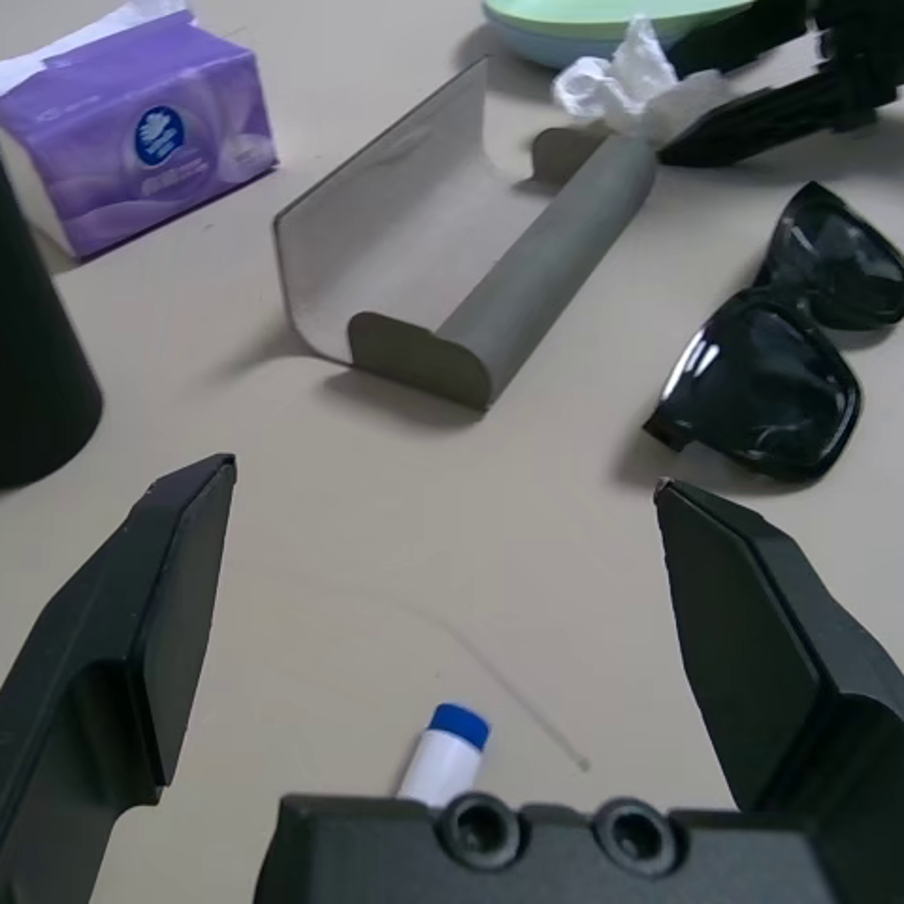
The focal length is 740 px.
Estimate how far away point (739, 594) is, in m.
0.10
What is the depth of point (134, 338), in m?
0.31
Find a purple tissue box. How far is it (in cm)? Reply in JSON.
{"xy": [140, 136], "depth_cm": 33.6}
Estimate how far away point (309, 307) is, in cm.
28.7
